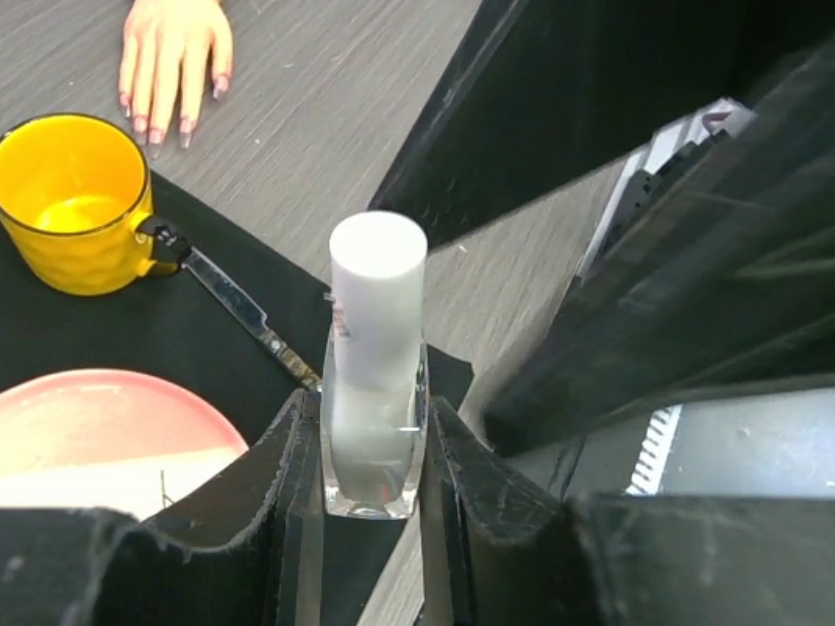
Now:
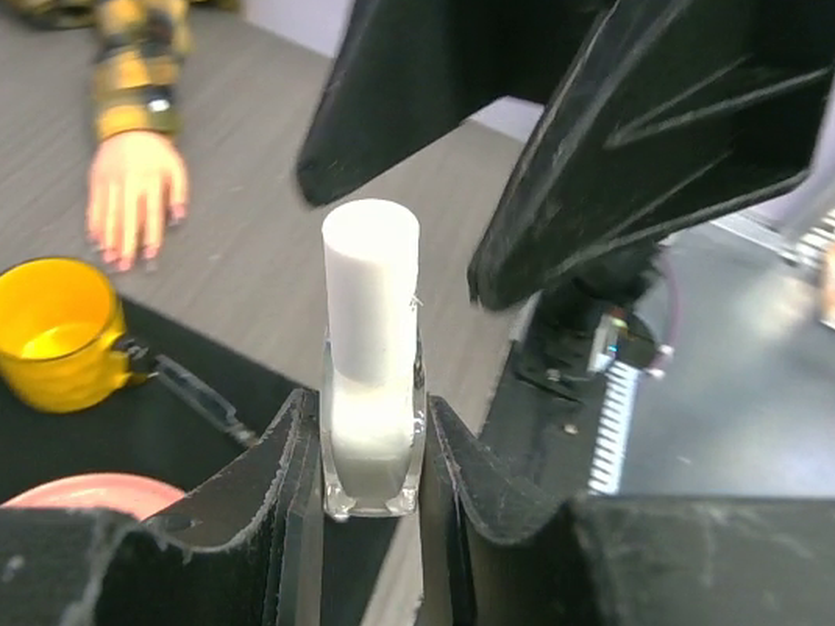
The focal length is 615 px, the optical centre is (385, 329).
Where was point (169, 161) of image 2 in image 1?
[215, 22]
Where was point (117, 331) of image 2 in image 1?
[144, 212]
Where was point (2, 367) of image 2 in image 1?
[12, 237]
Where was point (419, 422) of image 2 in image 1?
moved
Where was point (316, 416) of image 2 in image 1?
on the gripper
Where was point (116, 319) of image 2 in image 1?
[143, 197]
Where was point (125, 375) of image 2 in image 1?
[149, 263]
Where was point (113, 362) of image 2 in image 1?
[137, 247]
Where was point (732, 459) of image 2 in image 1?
[793, 438]
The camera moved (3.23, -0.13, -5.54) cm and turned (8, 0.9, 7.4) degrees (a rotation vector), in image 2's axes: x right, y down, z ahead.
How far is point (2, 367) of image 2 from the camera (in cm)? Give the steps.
Match in image 1: (12, 237)
Lens distortion: small
Corrected for the turn = (12, 237) rotated by (-8, -0.9, -7.4) degrees = (-2, 372)
Parallax in y = 372 − 367 = 5 px, too small to triangulate
Depth ≈ 40.8 cm
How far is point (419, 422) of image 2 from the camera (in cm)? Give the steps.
Match in image 1: it moved, so can't triangulate
Depth ≈ 11.9 cm
